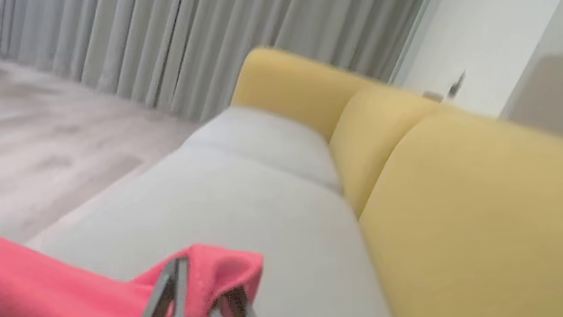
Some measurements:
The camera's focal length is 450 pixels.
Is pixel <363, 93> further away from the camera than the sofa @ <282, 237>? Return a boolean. True
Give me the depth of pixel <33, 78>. Approximately 3.03 metres
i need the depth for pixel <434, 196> Approximately 0.92 metres
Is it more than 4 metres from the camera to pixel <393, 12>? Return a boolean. False
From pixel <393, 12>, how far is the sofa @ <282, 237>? Approximately 2.84 metres
